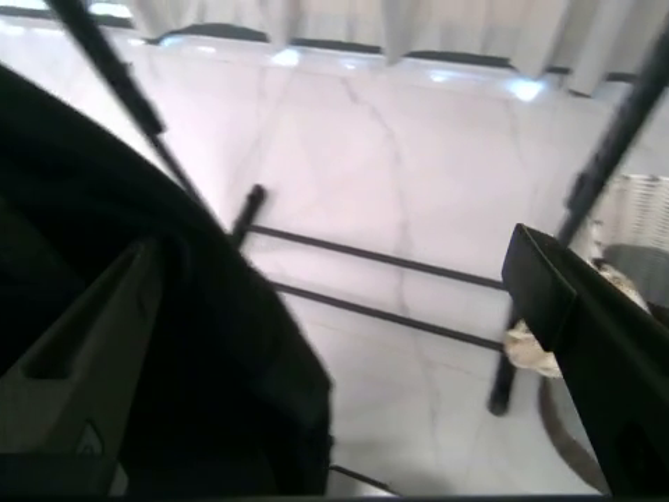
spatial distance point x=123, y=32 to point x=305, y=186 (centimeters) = 111.8
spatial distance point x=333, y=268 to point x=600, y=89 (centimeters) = 87.9
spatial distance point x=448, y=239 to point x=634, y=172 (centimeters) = 48.9
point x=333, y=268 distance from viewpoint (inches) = 44.9
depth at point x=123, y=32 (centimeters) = 173.0
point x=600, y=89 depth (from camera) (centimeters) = 126.6
